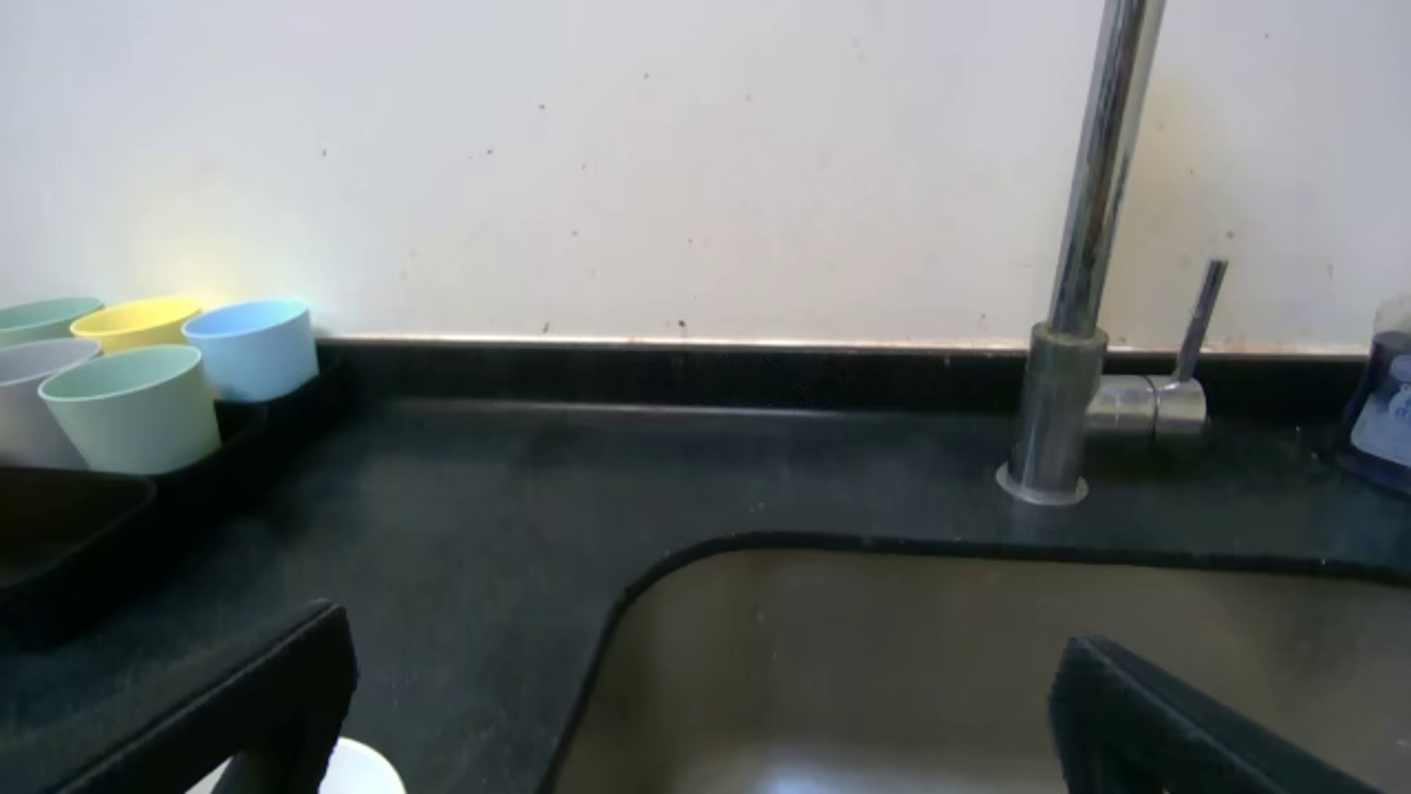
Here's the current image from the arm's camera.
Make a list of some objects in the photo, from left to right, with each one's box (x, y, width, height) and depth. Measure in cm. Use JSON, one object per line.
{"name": "black tray", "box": [0, 357, 348, 289], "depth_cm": 44.0}
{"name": "light green cup", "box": [0, 298, 104, 48], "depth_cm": 53.0}
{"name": "light green cup", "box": [40, 344, 180, 130], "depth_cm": 39.0}
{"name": "yellow cup", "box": [71, 296, 130, 59], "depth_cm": 51.4}
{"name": "blue cup", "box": [183, 300, 134, 101], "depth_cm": 46.4}
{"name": "sink", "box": [547, 549, 864, 245], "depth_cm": 38.0}
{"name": "metal faucet", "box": [997, 0, 229, 505], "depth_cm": 37.8}
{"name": "dark blue bottle", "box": [1338, 300, 73, 194], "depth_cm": 41.6}

